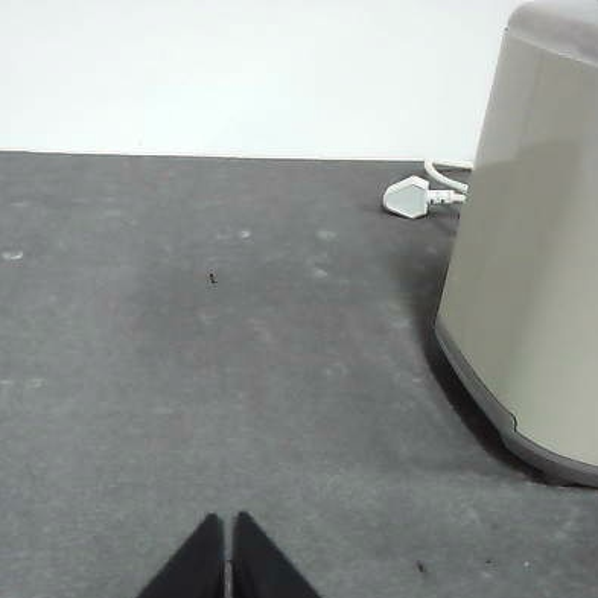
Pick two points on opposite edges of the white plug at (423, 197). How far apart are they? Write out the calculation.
True size ≈ 3.2 cm
Endpoints: (415, 175), (428, 211)
Apparent size = √((428 - 415)² + (211 - 175)²) = 38 px
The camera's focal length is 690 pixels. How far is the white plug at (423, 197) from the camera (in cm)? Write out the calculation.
Distance from the camera = focal length · true size / apparent size = 690 · 3.2 / 38 = 58.1 cm
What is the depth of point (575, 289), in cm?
26.7
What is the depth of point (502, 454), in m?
0.33
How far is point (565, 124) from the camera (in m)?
0.26
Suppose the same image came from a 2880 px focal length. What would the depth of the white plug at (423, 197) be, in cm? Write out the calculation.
Distance from the camera = focal length · true size / apparent size = 2880 · 3.2 / 38 = 242.5 cm
